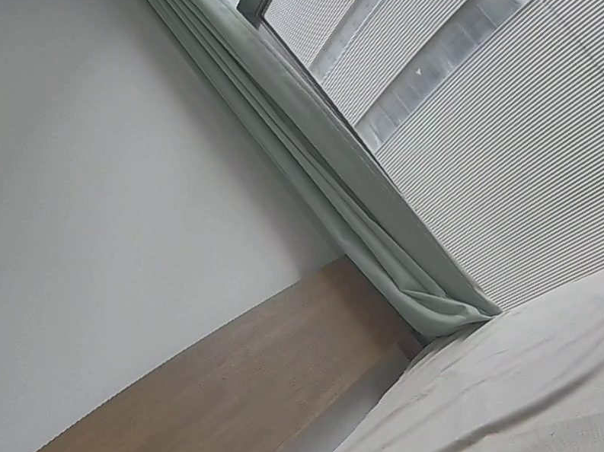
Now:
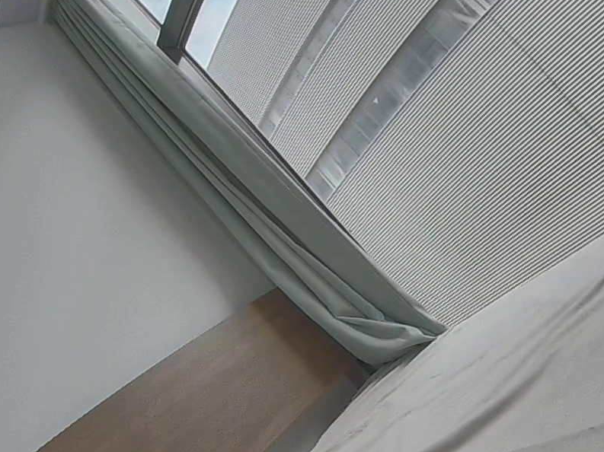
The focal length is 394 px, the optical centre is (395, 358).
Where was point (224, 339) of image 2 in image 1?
[294, 302]
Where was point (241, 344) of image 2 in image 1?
[309, 307]
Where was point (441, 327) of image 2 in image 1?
[496, 308]
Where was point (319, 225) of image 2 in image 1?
[394, 204]
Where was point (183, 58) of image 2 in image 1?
[261, 25]
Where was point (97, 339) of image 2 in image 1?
[178, 292]
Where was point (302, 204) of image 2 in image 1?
[375, 178]
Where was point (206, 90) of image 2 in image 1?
[285, 58]
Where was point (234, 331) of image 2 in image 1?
[303, 295]
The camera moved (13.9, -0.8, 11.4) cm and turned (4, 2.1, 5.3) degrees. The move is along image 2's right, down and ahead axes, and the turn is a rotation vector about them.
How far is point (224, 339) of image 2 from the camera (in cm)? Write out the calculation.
Same point in image 1: (294, 302)
Lens distortion: too large to triangulate
Depth ≈ 117.4 cm
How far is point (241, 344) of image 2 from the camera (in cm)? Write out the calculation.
Same point in image 1: (309, 307)
Lens distortion: too large to triangulate
Depth ≈ 119.9 cm
